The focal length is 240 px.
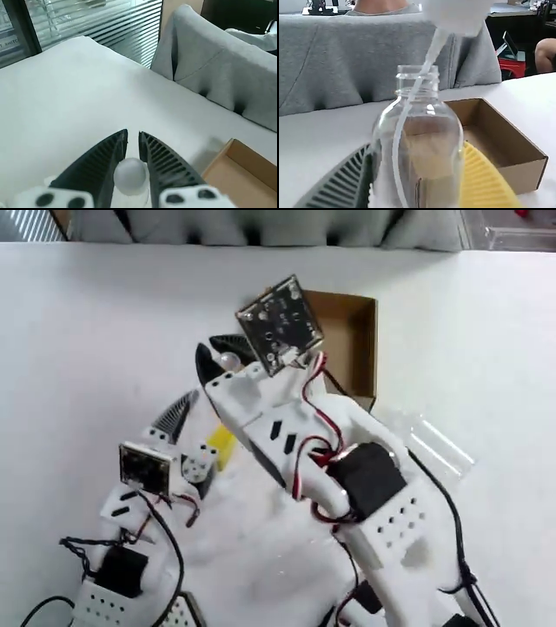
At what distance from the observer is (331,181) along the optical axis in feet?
0.304

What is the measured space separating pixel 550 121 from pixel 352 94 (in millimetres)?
363

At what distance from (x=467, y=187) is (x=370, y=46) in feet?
1.186

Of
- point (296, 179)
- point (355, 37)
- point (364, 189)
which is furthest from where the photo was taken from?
point (355, 37)

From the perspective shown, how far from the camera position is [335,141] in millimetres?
382

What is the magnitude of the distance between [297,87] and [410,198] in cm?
38.8

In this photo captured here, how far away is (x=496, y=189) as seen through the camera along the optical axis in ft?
0.303

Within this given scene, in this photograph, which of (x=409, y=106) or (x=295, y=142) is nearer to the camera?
(x=409, y=106)

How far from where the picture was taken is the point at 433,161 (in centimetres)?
10.2

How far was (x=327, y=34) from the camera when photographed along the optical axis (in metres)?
0.379

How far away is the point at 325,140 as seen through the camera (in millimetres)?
385

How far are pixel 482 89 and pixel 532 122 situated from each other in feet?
0.466

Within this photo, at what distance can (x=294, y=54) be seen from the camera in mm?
386

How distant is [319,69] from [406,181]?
0.364 meters

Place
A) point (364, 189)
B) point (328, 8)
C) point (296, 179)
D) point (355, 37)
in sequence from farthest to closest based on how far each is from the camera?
point (328, 8)
point (355, 37)
point (296, 179)
point (364, 189)

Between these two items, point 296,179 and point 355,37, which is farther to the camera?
point 355,37

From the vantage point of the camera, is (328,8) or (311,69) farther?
(328,8)

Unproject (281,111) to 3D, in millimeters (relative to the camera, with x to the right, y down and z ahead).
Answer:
(-256, 14, 443)

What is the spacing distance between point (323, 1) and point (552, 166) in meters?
0.963

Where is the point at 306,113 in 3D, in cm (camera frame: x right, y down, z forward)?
(-21.5, 2.0, 45.6)

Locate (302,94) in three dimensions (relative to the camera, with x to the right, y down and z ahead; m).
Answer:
(-0.213, -0.018, 0.435)

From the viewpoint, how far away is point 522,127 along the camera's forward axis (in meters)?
0.409

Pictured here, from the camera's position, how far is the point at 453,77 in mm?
530
